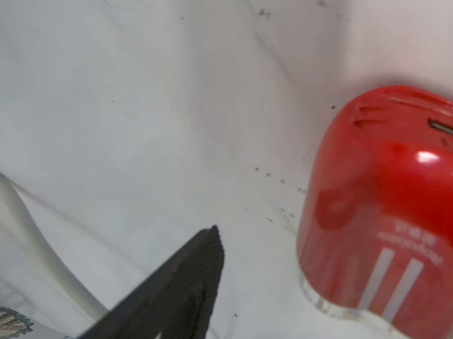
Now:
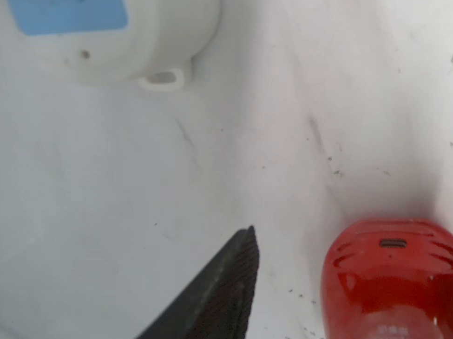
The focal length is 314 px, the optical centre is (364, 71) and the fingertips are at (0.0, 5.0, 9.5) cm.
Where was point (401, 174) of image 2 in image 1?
[340, 2]
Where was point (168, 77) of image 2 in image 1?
out of view
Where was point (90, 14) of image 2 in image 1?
out of view
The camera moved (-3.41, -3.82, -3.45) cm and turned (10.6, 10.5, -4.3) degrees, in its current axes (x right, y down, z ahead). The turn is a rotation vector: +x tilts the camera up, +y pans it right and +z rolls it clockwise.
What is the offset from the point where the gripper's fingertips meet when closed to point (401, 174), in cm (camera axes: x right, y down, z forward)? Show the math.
In image 1: (340, 2)
Lens distortion: small, but non-square pixels can throw off triangulation
Depth by eye ≈ 11.6 cm
Right of the camera ≈ 1.4 cm
Down from the camera ≈ 3.6 cm
Offset = (right, down, depth) − fingertips = (1.4, 3.6, 11.6) − (0.0, 5.0, 9.5) = (1.4, -1.4, 2.1) cm
Would the fingertips close on that exact spot? no
